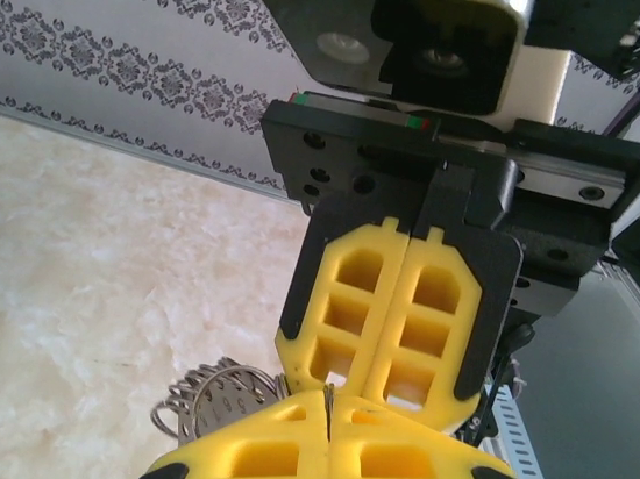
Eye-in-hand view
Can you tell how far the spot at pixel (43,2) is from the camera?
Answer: ~58.3 cm
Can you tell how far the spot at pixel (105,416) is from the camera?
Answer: ~37.0 cm
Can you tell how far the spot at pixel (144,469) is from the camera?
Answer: ~35.3 cm
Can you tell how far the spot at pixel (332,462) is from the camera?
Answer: ~6.4 cm
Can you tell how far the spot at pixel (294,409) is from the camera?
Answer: ~8.2 cm
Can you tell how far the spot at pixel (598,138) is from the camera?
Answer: ~11.9 cm
